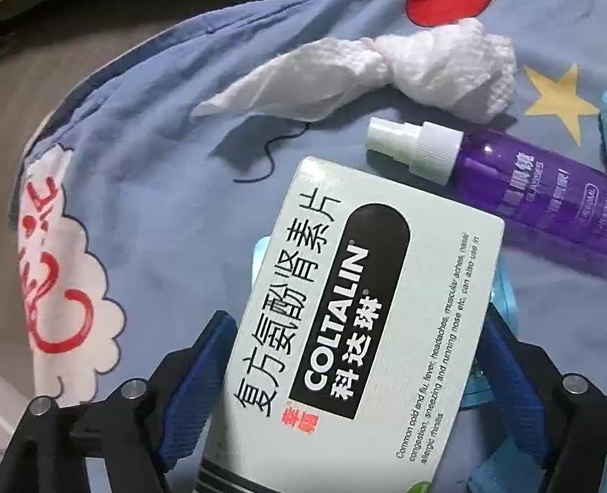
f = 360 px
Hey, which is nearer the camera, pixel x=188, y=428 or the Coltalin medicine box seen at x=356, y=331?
pixel x=188, y=428
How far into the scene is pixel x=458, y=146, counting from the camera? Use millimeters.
approx. 122 millimeters
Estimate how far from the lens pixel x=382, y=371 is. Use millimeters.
approx. 96 millimeters
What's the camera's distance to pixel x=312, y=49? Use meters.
approx. 0.134 meters
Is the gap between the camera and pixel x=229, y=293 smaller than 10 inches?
yes
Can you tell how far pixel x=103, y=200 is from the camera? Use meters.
approx. 0.156 meters
